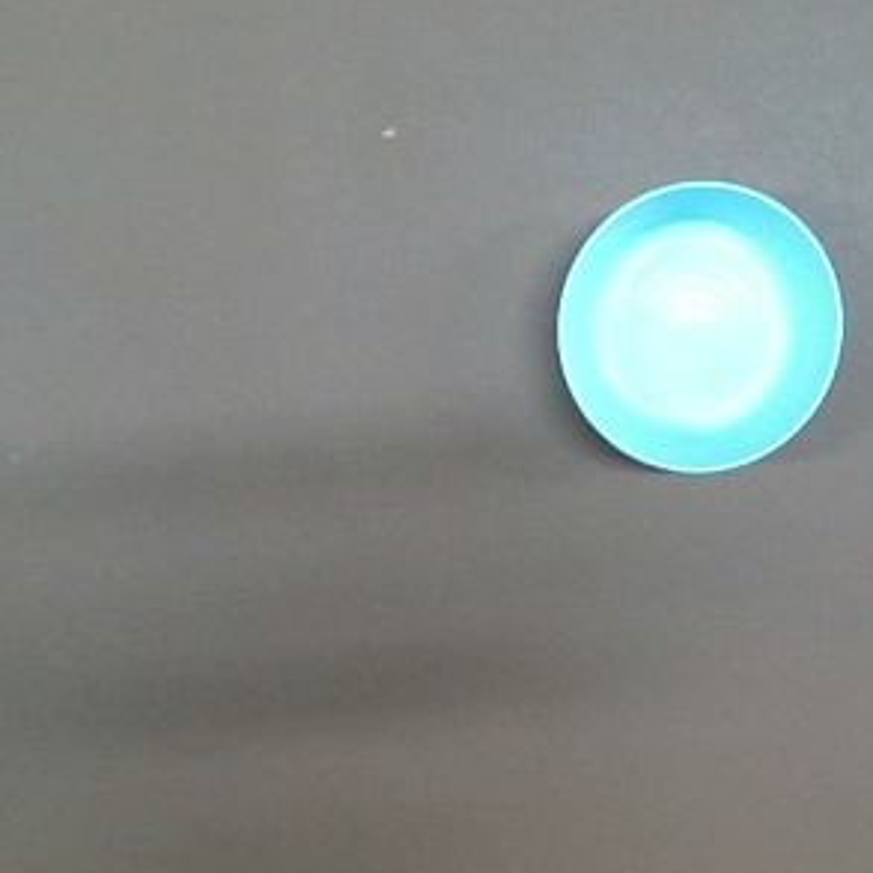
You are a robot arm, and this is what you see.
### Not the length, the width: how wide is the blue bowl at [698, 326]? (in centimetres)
12.6 cm

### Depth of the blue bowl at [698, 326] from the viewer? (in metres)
0.523 m

